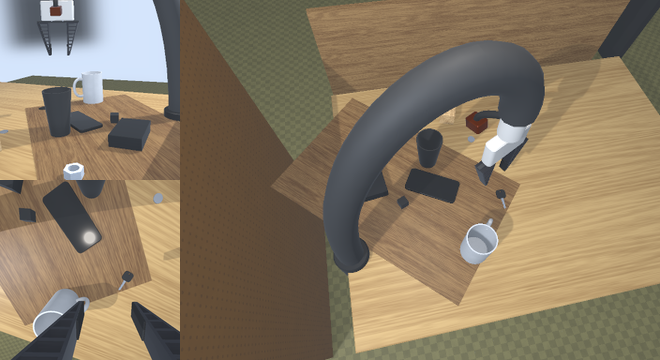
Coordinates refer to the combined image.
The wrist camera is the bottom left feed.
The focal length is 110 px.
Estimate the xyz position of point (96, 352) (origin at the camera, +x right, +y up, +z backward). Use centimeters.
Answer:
(2.1, -26.4, -36.7)

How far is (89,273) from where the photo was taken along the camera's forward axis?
308 mm

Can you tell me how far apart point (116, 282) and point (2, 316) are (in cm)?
33.7

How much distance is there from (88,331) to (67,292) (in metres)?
0.148

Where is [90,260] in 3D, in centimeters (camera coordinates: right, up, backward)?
(0.3, 2.4, -30.0)

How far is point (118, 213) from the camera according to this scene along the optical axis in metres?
0.271

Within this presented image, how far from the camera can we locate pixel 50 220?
28.2 centimetres

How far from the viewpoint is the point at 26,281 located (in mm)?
320

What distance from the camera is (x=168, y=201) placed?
26.0cm

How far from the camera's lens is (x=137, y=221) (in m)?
0.274

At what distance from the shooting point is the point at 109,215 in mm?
273

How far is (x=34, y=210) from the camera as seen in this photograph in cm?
27.9

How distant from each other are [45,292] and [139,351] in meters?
0.352

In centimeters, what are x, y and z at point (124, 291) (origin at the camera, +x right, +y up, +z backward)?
(9.7, -6.2, -31.7)

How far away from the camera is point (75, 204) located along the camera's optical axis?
0.264 meters
